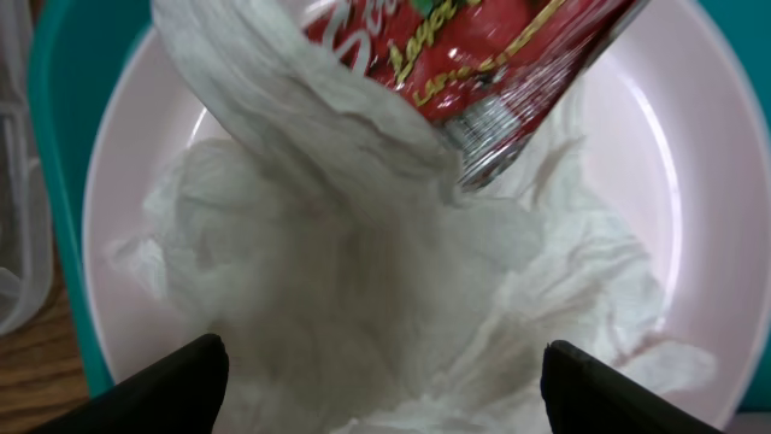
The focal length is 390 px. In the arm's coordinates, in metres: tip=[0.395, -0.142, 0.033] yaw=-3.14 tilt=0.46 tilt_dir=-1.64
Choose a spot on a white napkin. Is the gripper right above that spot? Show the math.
White napkin: pixel (387, 289)
Spot straight below the gripper: (380, 323)
Error right in the image ≈ 0.002 m
Error up in the image ≈ 0.011 m
Image right, in the arm's axes = (cos(yaw), sin(yaw)) = (cos(-3.14), sin(-3.14)) = (-1.000, -0.002)
Image up, in the arm's axes = (-sin(yaw), cos(yaw)) = (0.002, -1.000)
Move = error right × image right + error up × image up = 0.002 × (-1.000, -0.002) + 0.011 × (0.002, -1.000) = (-0.002, -0.011) m
New position = tip + move = (0.395, -0.142) + (-0.002, -0.011) = (0.393, -0.153) m
Length of the move = √((-0.002)² + (-0.011)²) = 0.011 m
Lined up (within 0.02 m)? 0.011 < 0.02, so yes
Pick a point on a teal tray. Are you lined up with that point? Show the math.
Teal tray: pixel (89, 29)
Spot straight below the gripper: (380, 323)
Error right in the image ≈ -0.088 m
Error up in the image ≈ 0.089 m
Image right, in the arm's axes = (cos(yaw), sin(yaw)) = (cos(-3.14), sin(-3.14)) = (-1.000, -0.002)
Image up, in the arm's axes = (-sin(yaw), cos(yaw)) = (0.002, -1.000)
Move = error right × image right + error up × image up = -0.088 × (-1.000, -0.002) + 0.089 × (0.002, -1.000) = (0.088, -0.089) m
New position = tip + move = (0.395, -0.142) + (0.088, -0.089) = (0.483, -0.231) m
Length of the move = √(0.088² + (-0.089)²) = 0.125 m
Lined up (within 0.02 m)? 0.125 ≥ 0.02, so no
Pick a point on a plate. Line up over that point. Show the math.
Plate: pixel (676, 157)
Spot straight below the gripper: (380, 323)
Error right in the image ≈ 0.096 m
Error up in the image ≈ 0.054 m
Image right, in the arm's axes = (cos(yaw), sin(yaw)) = (cos(-3.14), sin(-3.14)) = (-1.000, -0.002)
Image up, in the arm's axes = (-sin(yaw), cos(yaw)) = (0.002, -1.000)
Move = error right × image right + error up × image up = 0.096 × (-1.000, -0.002) + 0.054 × (0.002, -1.000) = (-0.096, -0.054) m
New position = tip + move = (0.395, -0.142) + (-0.096, -0.054) = (0.299, -0.196) m
Length of the move = √((-0.096)² + (-0.054)²) = 0.110 m
Lined up already (within 0.02 m)? 0.110 ≥ 0.02, so no
